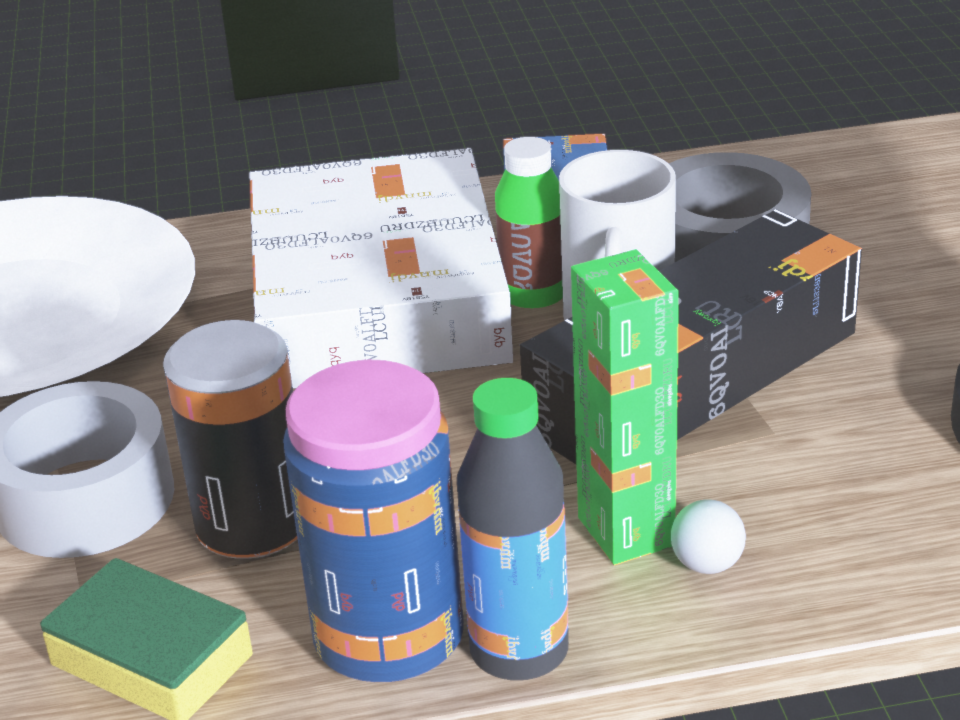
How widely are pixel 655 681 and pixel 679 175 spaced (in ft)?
1.461

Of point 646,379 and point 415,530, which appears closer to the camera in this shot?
point 415,530

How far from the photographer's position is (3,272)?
123.1cm

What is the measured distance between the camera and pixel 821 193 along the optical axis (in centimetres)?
127.0

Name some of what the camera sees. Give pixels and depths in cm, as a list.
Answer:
- bottle (513, 537): 82.2 cm

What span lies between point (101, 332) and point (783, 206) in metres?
0.466

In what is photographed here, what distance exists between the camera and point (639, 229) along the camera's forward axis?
3.515 feet

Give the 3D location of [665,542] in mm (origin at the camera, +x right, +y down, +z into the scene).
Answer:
(102, 100, 949)

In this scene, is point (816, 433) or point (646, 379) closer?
point (646, 379)

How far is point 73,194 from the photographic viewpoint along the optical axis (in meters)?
3.198

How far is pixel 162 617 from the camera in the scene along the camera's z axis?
884 mm

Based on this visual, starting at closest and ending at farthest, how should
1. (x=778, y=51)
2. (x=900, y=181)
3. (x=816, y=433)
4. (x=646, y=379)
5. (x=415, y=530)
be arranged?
(x=415, y=530) < (x=646, y=379) < (x=816, y=433) < (x=900, y=181) < (x=778, y=51)

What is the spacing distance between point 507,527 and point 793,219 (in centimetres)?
38.8

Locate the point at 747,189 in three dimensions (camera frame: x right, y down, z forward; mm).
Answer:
(189, -121, 1219)

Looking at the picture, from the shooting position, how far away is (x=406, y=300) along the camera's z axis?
1.076m

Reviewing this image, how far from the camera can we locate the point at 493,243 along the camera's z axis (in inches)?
44.40

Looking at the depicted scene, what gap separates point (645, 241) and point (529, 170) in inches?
3.64

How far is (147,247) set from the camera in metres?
1.225
